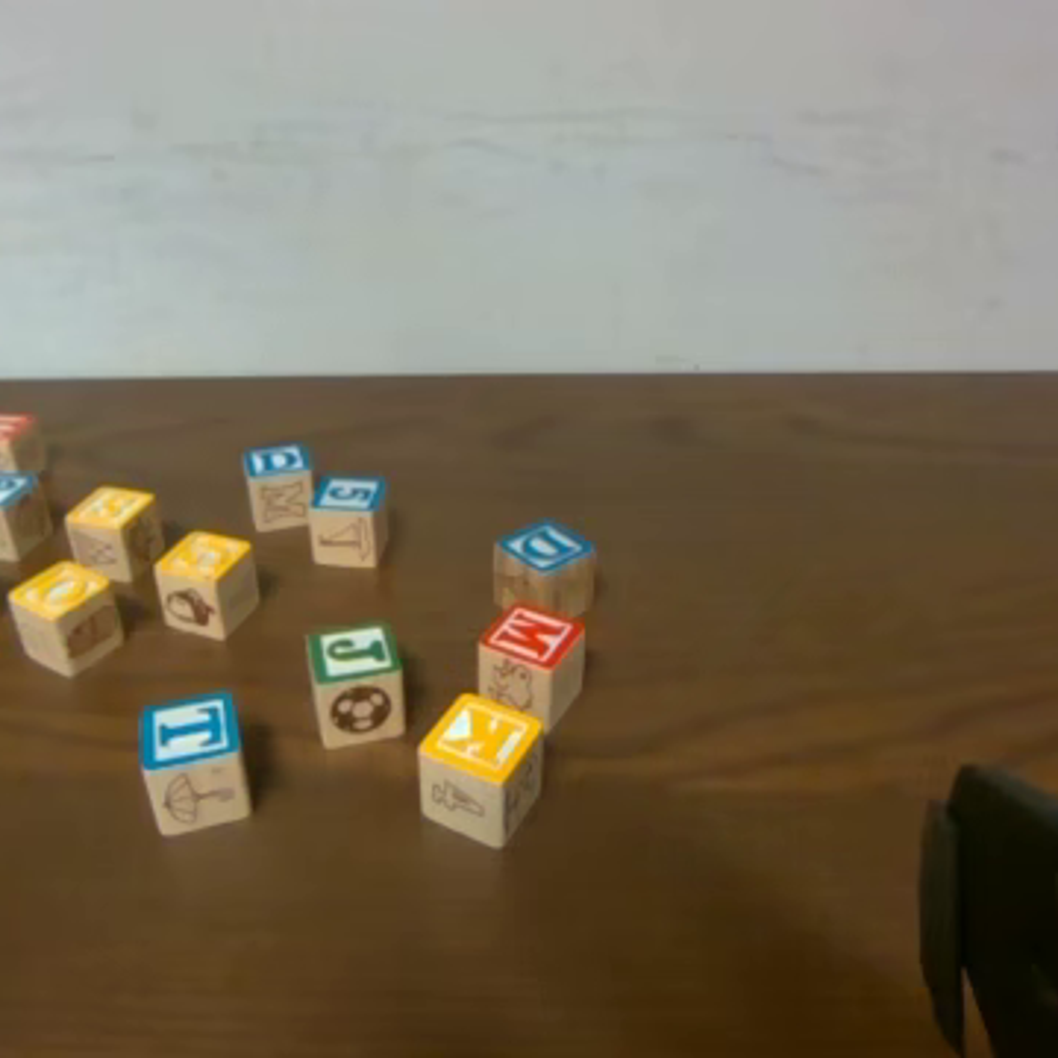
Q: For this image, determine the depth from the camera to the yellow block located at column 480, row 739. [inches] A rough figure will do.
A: approximately 12 inches
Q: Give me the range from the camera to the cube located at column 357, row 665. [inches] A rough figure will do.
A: approximately 13 inches
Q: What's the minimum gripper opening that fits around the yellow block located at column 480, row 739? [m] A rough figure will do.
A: approximately 0.03 metres
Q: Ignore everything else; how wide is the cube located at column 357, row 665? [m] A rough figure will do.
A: approximately 0.03 metres
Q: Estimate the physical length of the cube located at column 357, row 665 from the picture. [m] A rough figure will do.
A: approximately 0.04 metres
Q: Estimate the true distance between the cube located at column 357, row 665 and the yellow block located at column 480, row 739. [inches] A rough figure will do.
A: approximately 2 inches
